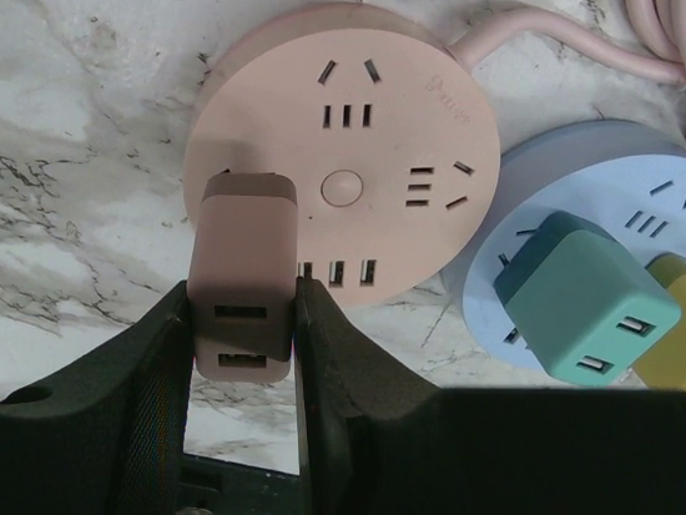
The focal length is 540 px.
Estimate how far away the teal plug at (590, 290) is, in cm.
17.3
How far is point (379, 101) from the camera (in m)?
0.167
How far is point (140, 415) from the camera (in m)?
0.070
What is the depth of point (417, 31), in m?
0.168
